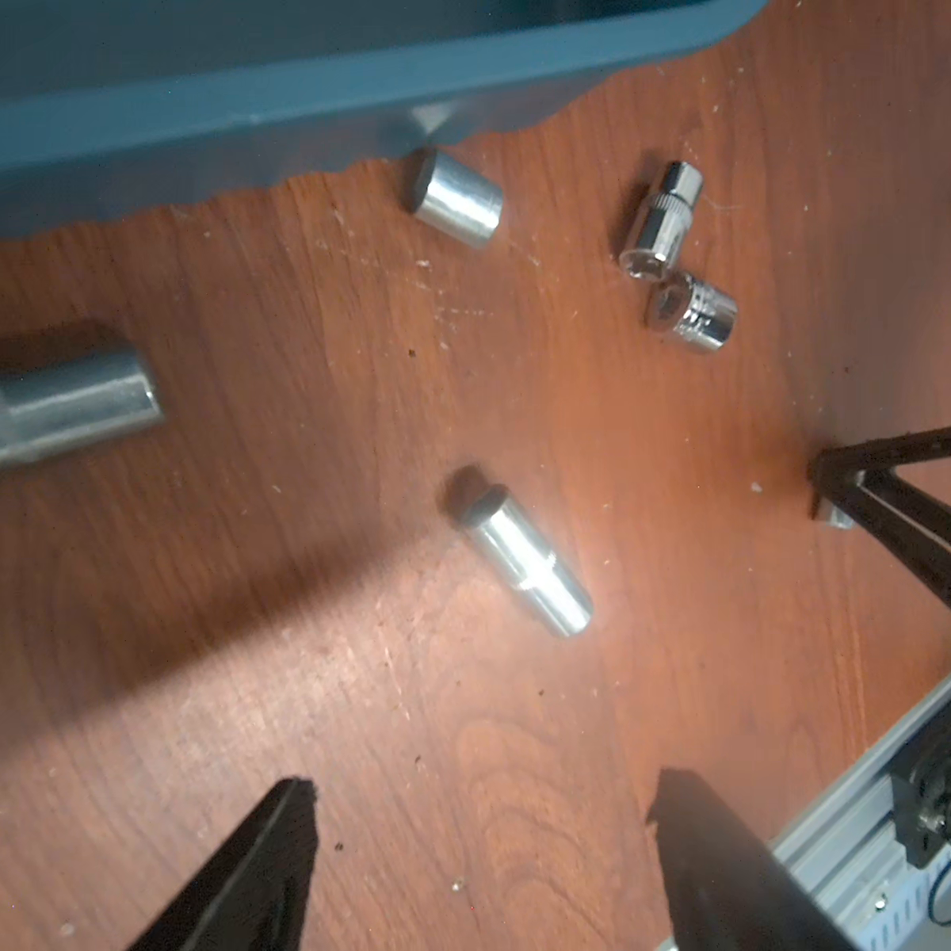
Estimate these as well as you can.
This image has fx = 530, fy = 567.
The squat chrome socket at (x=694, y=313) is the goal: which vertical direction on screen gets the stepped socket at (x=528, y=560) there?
up
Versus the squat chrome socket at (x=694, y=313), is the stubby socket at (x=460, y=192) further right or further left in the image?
left
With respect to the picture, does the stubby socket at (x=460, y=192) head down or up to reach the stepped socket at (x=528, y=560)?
down
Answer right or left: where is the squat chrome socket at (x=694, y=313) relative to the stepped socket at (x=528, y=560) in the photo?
right
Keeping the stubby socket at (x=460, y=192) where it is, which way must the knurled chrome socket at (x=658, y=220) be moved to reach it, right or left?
left
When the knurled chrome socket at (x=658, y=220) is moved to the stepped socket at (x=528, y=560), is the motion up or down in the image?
down
